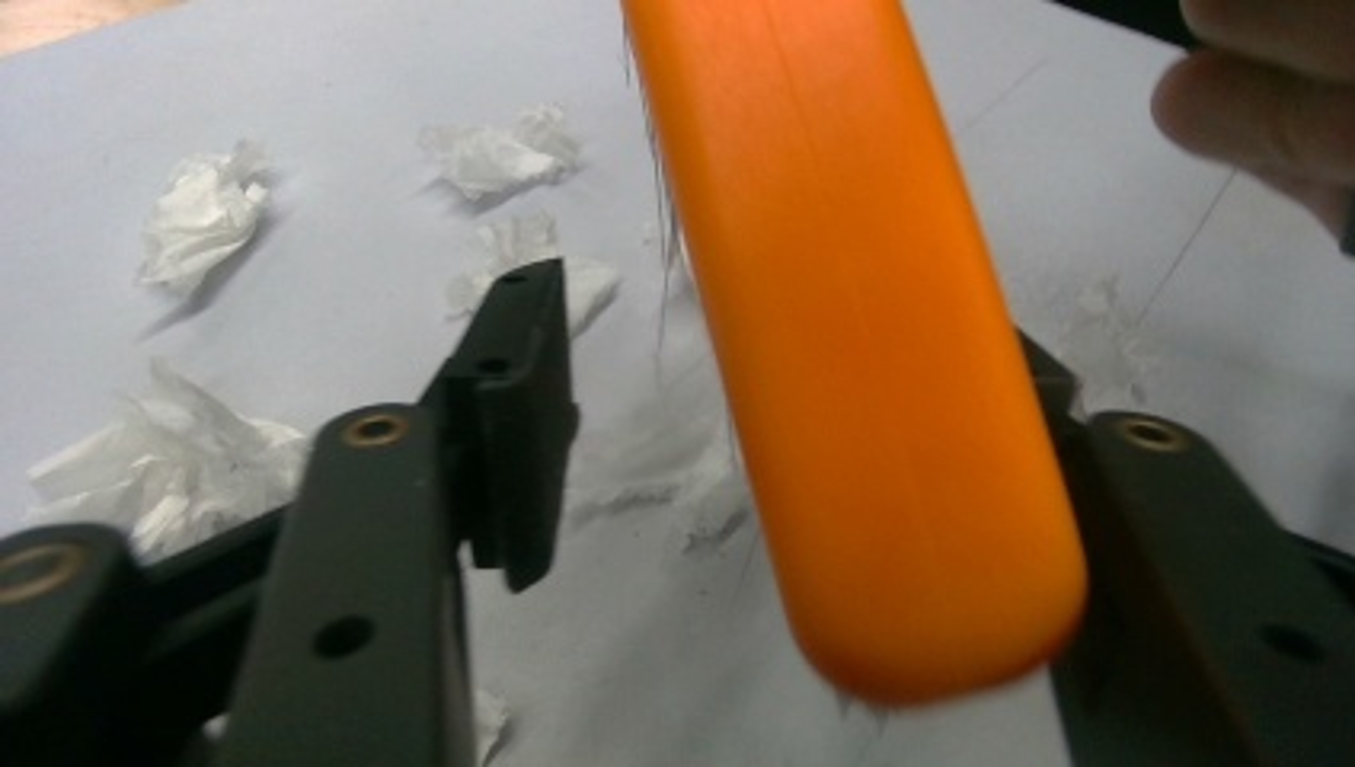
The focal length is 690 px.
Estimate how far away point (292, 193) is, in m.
0.234
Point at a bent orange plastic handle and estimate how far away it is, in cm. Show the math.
Position in the image: (918, 528)
Opposite edges: (719, 366), (997, 291)
Size in the image = √((997 − 719)² + (366 − 291)²) = 288 px
Physical size ≈ 2.8 cm
Depth = focal length × physical size ÷ size in the image = 690 × 2.8 ÷ 288 = 6.7 cm
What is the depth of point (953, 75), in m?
0.308
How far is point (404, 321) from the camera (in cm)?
20.4
